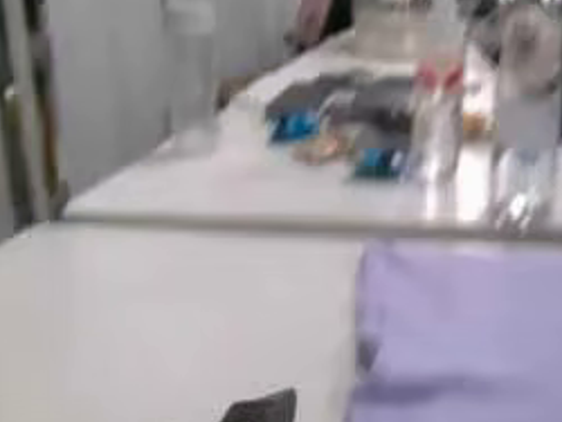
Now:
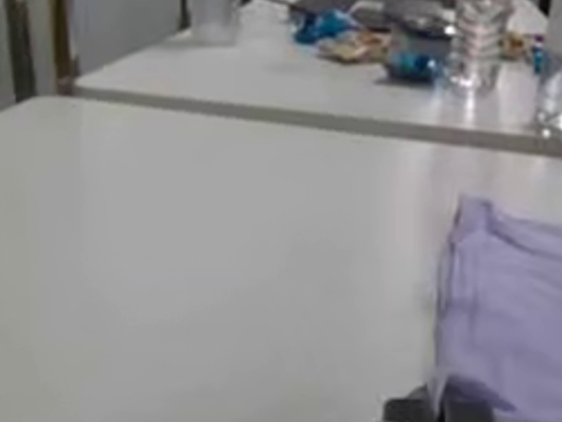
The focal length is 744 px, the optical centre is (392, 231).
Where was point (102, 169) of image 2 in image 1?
[91, 296]
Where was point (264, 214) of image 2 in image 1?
[237, 328]
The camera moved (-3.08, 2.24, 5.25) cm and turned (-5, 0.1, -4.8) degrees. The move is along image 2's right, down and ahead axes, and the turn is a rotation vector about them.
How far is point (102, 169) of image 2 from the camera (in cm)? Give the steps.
In image 1: (91, 296)
Lens distortion: small
Corrected for the turn = (91, 296) rotated by (5, -0.1, 4.8) degrees = (89, 206)
Shift in y = 206 − 169 = 37 px
Pixels from centre = 206 − 231 = -25 px
Depth = (focal length × move down − pixels from centre × move ahead) / shift = (744 × 2.24 − (-25) × 5.25) / 37 = (1666.56 − (-131.25)) / 37 = 1797.81 / 37 = 48.6 cm
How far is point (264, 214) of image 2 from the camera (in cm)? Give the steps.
In image 1: (237, 328)
Lens distortion: small
Corrected for the turn = (237, 328) rotated by (5, -0.1, 4.8) degrees = (232, 249)
Shift in y = 249 − 214 = 35 px
Pixels from centre = 249 − 231 = 18 px
Depth = (focal length × move down − pixels from centre × move ahead) / shift = (744 × 2.24 − 18 × 5.25) / 35 = (1666.56 − 94.5) / 35 = 1572.06 / 35 = 44.9 cm
